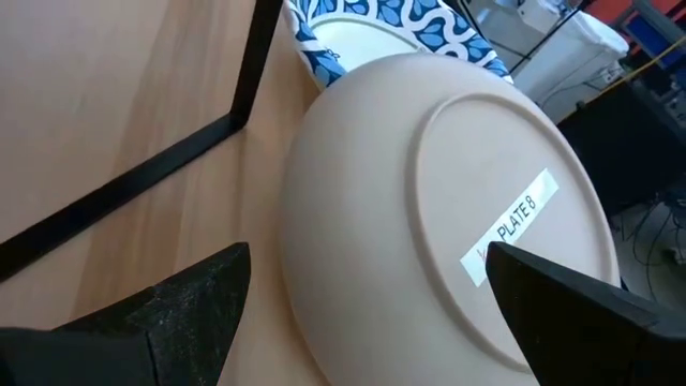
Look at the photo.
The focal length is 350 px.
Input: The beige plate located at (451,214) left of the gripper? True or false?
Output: false
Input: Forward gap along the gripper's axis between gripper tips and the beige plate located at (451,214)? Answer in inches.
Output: 0.8 inches
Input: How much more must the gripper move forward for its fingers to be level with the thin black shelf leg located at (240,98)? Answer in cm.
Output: 8.0 centimetres
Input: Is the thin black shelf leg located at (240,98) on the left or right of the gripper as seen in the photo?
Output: left
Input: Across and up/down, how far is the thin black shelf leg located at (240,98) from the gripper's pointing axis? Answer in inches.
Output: left: 2.4 inches, up: 1.6 inches
